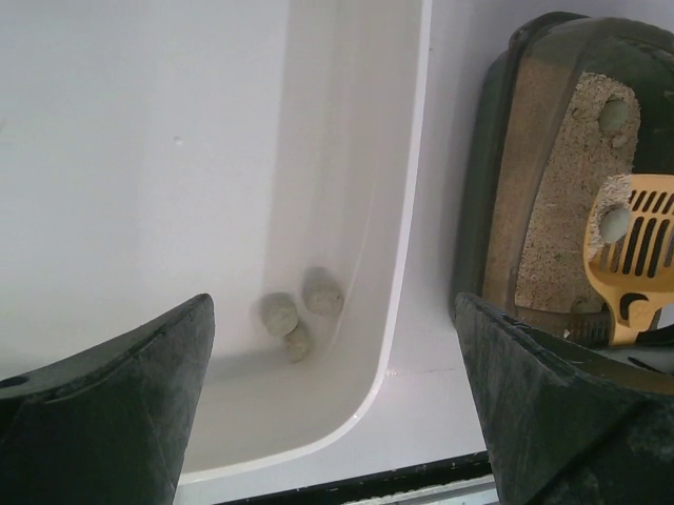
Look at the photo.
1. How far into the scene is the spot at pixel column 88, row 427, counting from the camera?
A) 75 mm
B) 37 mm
A) 75 mm
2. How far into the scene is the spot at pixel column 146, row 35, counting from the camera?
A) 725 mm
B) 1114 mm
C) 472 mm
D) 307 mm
D) 307 mm
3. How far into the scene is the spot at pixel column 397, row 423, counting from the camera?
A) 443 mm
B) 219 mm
A) 443 mm
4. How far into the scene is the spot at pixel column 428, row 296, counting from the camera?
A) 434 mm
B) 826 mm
A) 434 mm
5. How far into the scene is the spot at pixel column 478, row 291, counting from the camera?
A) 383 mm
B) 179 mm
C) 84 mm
A) 383 mm
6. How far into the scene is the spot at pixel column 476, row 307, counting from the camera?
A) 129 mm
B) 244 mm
A) 129 mm
